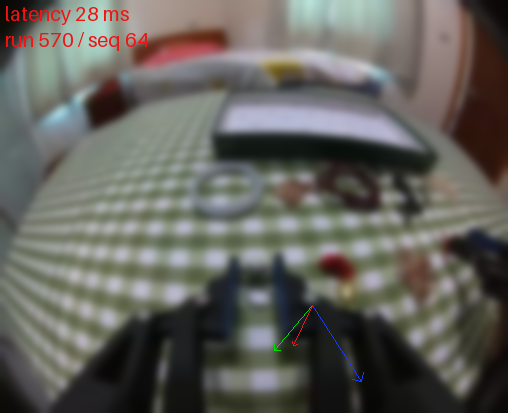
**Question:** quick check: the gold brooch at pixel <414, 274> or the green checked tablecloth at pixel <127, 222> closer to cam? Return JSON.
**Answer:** {"estimate": "gold brooch"}

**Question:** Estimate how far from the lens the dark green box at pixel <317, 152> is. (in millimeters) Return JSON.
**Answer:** {"estimate_mm": 205}

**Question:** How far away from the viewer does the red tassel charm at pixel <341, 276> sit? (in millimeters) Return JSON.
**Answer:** {"estimate_mm": 122}

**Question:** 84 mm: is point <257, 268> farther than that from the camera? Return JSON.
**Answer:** {"estimate": true}

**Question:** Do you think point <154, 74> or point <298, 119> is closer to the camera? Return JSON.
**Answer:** {"estimate": "point <298, 119>"}

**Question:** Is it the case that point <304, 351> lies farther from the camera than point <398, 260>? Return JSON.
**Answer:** {"estimate": false}

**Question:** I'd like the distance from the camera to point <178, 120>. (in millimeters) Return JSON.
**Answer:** {"estimate_mm": 312}

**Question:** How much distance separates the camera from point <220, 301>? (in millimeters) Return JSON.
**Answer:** {"estimate_mm": 79}

